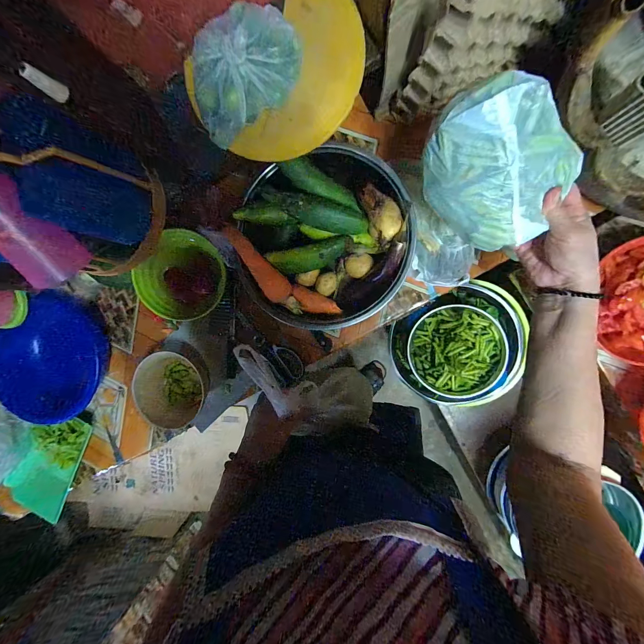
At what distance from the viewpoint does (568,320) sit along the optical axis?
35.8 centimetres

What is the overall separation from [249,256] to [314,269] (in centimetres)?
11.2

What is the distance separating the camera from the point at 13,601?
1257 millimetres

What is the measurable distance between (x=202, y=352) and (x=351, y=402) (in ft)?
1.080

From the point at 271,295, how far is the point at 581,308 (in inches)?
16.47

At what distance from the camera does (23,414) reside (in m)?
0.717

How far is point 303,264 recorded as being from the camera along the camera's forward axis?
510mm

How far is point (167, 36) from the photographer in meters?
0.374

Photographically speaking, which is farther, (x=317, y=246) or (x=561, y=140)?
(x=317, y=246)

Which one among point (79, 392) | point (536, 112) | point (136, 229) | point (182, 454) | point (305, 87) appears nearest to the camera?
point (536, 112)

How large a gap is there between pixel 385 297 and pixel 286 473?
1.024 feet

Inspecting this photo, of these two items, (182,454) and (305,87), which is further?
(182,454)

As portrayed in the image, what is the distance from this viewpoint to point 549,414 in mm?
356

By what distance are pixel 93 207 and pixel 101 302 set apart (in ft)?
1.265

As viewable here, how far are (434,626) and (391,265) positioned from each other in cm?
41.3

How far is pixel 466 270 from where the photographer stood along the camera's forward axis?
50.9 centimetres

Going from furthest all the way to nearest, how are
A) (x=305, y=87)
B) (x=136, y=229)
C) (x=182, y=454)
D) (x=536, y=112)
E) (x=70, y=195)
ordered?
(x=182, y=454), (x=136, y=229), (x=305, y=87), (x=70, y=195), (x=536, y=112)

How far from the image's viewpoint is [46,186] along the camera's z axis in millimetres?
310

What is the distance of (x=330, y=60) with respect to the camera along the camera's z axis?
1.202ft

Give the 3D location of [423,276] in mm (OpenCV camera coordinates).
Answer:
(178, -80, 530)

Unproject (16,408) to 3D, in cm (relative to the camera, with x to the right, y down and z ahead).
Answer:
(-71.6, 20.3, 70.7)

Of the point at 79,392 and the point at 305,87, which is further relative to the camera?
the point at 79,392

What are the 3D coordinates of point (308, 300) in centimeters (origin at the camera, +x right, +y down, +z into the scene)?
(-2.3, -3.8, 52.5)
